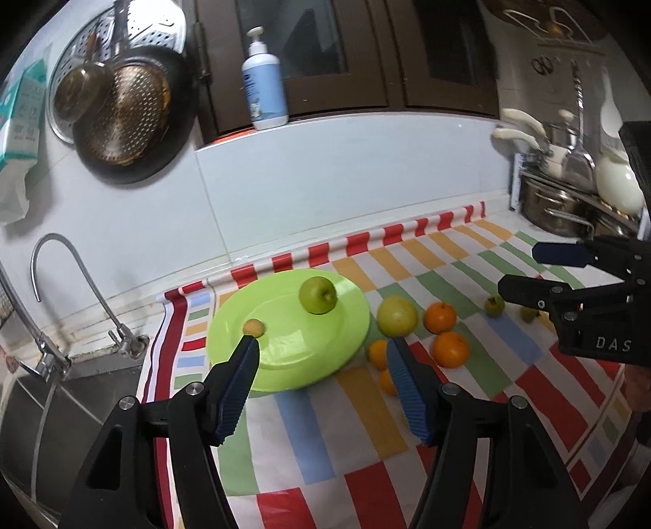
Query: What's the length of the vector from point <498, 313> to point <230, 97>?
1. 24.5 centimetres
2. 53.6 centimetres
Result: 2
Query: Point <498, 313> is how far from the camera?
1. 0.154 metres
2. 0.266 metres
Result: 2
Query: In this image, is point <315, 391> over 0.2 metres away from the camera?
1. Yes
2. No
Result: 1
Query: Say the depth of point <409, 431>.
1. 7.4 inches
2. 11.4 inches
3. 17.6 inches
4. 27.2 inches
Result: 1
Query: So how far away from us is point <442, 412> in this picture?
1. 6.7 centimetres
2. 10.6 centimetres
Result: 1
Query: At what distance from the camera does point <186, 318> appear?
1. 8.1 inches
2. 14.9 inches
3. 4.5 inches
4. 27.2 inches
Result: 2
